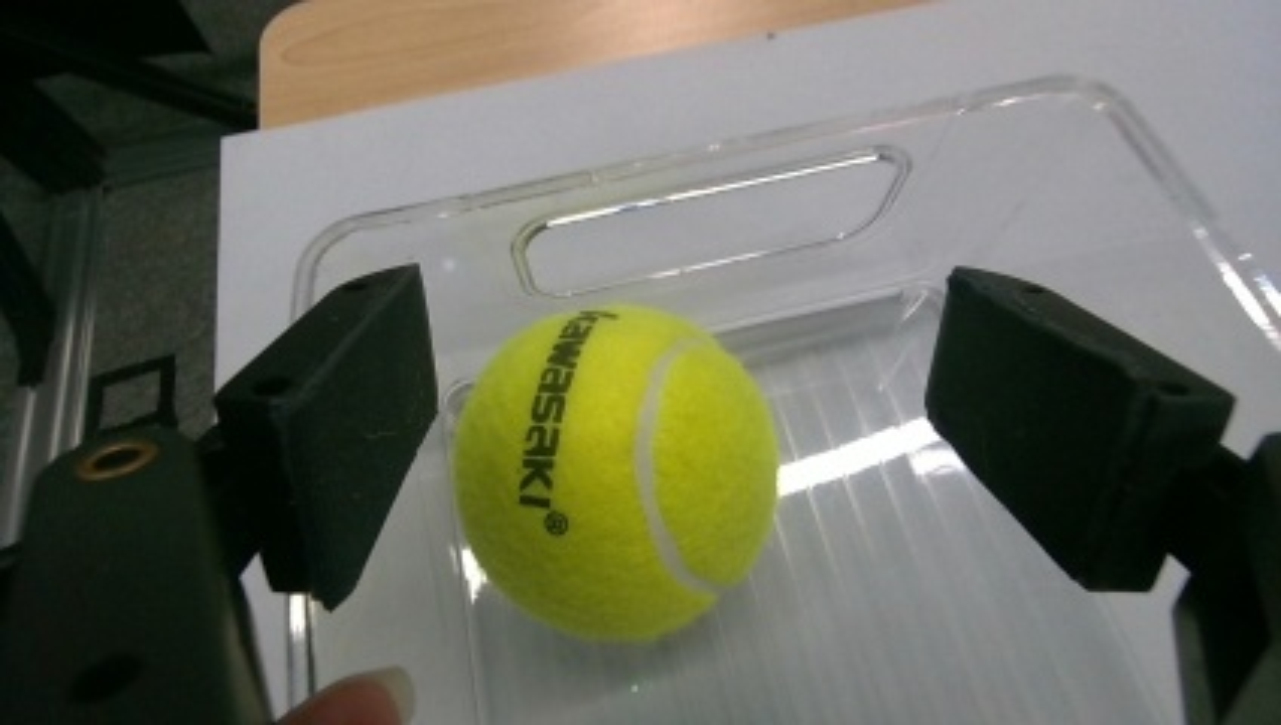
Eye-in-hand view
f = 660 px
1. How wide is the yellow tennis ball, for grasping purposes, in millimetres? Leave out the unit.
61
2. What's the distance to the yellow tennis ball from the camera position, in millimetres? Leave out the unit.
112
